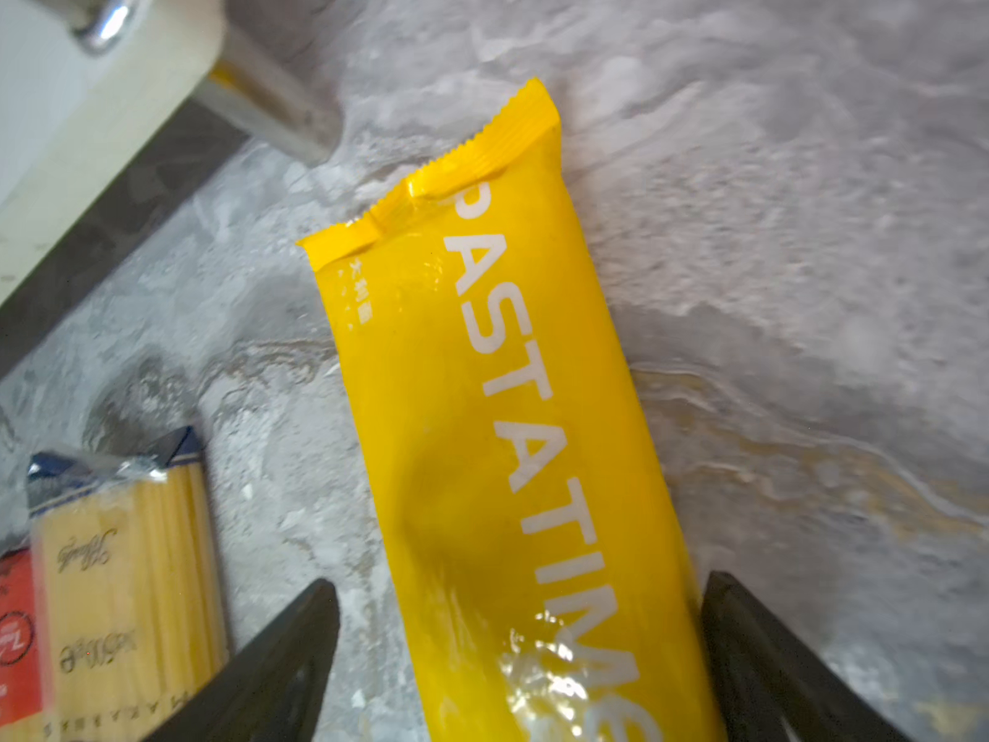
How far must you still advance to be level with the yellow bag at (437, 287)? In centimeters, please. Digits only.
4.9
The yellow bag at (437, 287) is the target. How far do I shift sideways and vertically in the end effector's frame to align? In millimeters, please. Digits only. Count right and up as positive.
[-19, 54]
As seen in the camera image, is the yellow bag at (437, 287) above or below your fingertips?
above
